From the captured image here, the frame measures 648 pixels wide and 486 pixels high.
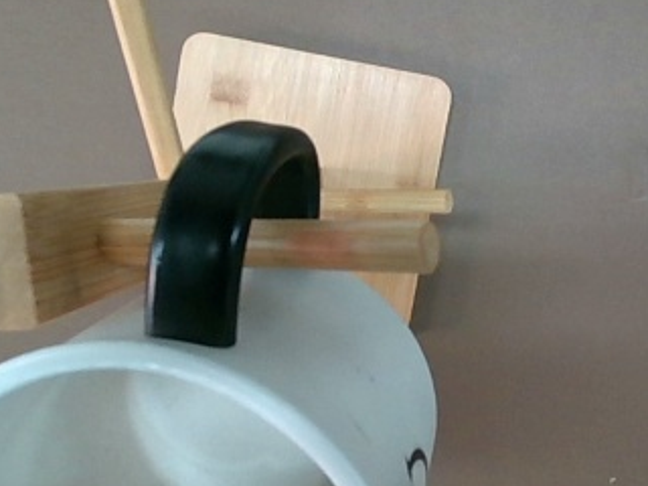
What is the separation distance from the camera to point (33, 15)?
50.1cm

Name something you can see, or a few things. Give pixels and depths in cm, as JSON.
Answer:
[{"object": "rack", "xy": [314, 110], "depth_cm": 47.4}, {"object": "handle", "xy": [227, 235], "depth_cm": 13.9}]

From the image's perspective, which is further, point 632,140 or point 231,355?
point 632,140

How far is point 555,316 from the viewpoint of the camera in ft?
1.54

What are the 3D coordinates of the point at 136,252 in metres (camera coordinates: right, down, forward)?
(-0.040, 0.002, 0.182)

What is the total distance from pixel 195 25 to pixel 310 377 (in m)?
0.38

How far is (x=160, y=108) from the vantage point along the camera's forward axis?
0.856 ft

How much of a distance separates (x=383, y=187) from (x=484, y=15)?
11.9cm

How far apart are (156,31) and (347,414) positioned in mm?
394

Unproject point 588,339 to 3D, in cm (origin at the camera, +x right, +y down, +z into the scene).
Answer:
(16.3, 6.0, 46.7)

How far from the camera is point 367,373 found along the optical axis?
0.16 m

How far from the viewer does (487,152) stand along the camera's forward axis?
1.525ft

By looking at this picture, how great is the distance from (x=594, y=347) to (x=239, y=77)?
0.27 m

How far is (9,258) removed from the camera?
15.6 centimetres

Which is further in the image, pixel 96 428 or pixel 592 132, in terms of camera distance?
pixel 592 132

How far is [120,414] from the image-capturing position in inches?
8.04

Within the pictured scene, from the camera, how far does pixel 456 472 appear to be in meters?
0.49

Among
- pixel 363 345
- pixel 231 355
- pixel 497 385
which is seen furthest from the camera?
pixel 497 385
